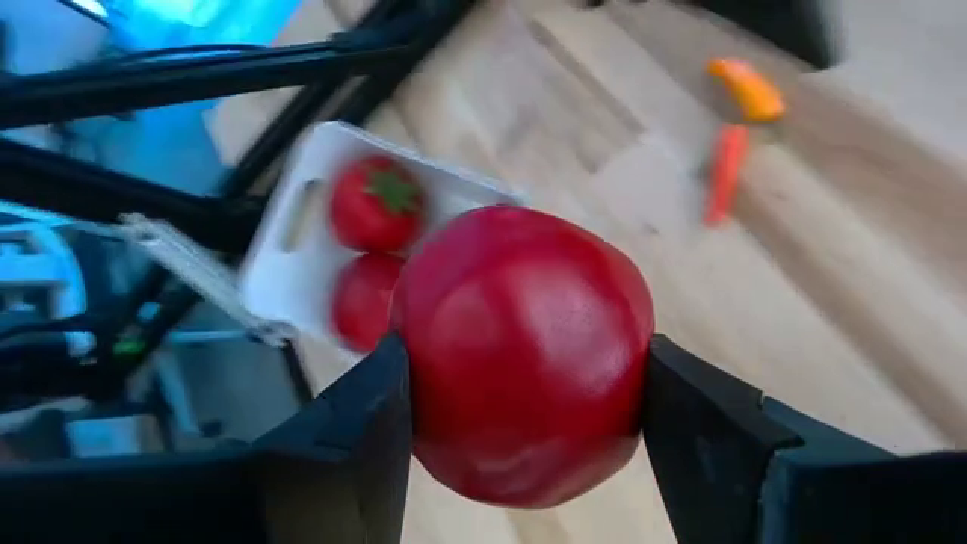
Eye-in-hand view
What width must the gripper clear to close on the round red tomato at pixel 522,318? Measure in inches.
approx. 1.9 in
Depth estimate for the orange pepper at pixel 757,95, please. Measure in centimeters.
approx. 26.4 cm
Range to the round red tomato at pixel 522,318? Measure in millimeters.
approx. 90 mm
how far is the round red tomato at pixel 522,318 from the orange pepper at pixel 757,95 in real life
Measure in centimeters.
approx. 24.5 cm
